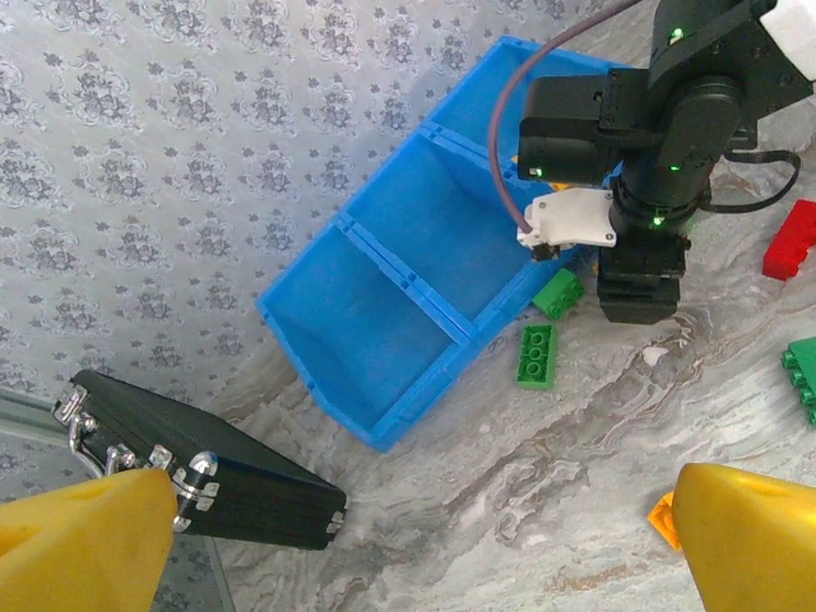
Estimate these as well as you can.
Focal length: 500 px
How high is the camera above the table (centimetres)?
48

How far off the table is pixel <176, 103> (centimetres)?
30

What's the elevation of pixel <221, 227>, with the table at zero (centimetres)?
17

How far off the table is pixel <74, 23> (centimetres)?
41

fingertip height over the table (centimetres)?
39

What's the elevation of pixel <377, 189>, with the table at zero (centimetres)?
10

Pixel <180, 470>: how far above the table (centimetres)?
22

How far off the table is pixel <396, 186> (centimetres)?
8

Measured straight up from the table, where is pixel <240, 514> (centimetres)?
15

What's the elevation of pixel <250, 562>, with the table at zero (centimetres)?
0

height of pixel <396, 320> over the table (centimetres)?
0

